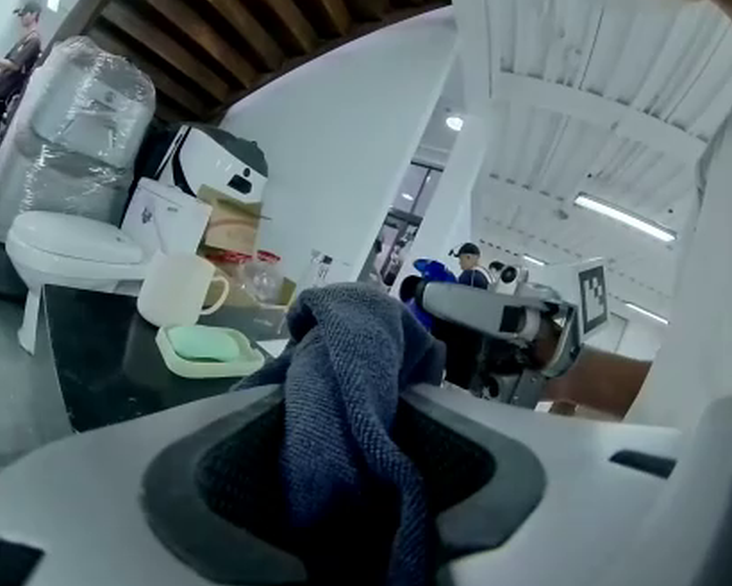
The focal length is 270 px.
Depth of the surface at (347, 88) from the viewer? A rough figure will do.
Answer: 1.4 meters
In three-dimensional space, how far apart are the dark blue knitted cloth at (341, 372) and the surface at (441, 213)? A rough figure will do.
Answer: 2.2 meters
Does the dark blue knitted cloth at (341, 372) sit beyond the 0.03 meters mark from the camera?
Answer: yes
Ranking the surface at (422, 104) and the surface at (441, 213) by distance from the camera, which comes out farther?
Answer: the surface at (441, 213)
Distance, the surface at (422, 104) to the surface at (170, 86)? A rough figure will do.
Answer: 1.9 meters
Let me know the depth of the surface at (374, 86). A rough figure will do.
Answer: 1.4 meters
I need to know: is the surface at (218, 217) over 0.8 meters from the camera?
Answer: yes
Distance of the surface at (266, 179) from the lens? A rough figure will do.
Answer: 1.5 meters
